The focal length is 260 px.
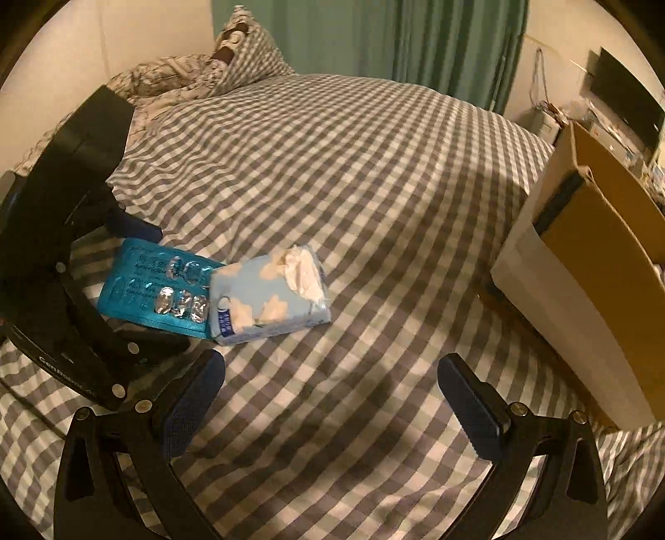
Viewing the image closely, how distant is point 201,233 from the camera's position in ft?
0.64

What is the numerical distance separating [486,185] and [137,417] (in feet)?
0.99

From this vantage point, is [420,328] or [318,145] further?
[318,145]

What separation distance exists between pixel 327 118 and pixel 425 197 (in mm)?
183

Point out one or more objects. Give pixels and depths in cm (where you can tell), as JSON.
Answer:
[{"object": "tissue packet", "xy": [270, 291], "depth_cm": 14.5}, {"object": "blister pack", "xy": [154, 287], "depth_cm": 14.4}, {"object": "open cardboard box", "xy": [599, 266]}, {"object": "crumpled duvet", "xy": [200, 71]}]

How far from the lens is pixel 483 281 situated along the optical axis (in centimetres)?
15.9

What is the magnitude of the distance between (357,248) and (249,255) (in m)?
0.08

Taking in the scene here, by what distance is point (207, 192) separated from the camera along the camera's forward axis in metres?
0.22

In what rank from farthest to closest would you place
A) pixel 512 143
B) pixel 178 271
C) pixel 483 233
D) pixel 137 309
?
pixel 512 143, pixel 483 233, pixel 178 271, pixel 137 309

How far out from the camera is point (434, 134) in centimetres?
26.7

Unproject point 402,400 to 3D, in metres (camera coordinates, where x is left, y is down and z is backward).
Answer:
(-0.037, 0.065, -0.123)

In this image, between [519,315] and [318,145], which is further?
[318,145]

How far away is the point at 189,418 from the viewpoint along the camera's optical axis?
2.69 inches

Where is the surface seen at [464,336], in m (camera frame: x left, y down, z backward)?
(-0.081, 0.035, -0.141)

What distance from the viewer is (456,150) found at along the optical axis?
249mm

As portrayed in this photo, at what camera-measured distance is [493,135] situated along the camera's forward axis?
27.5cm

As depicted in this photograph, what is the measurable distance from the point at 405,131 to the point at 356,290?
0.23m

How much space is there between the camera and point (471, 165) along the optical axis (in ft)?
0.76
